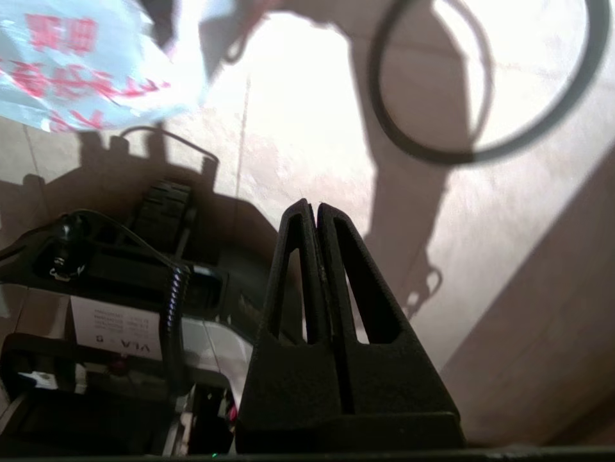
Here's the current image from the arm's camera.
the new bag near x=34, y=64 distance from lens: 10.1 inches
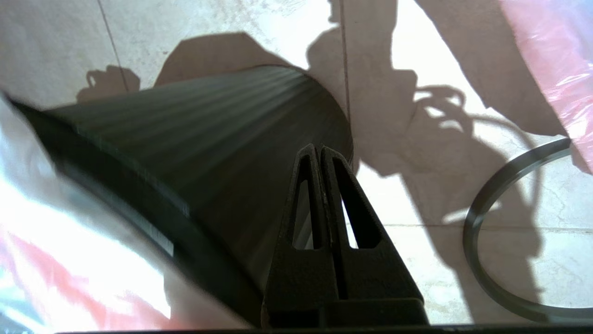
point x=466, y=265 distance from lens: 16.0 inches
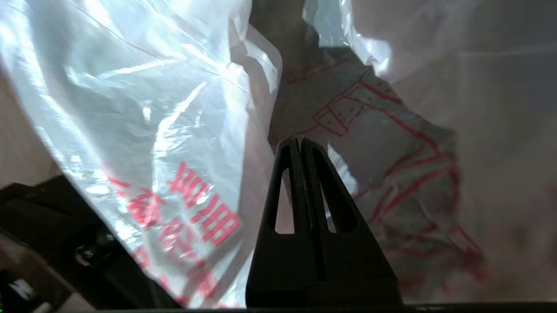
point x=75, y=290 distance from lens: 12.5 inches
